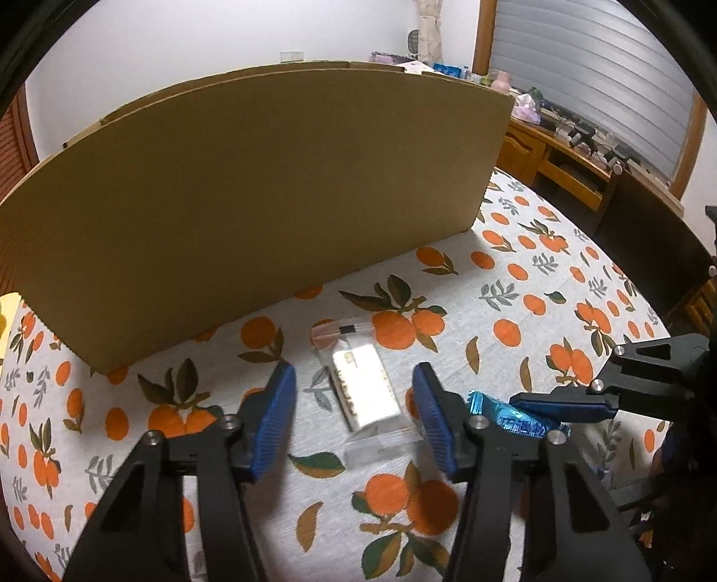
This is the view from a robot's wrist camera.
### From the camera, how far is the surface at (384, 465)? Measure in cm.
10.4 cm.

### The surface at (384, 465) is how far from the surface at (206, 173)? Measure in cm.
13.7 cm.

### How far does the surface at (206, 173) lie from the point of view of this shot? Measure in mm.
81 mm.

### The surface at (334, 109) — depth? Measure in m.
0.088 m.

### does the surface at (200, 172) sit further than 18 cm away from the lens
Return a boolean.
False

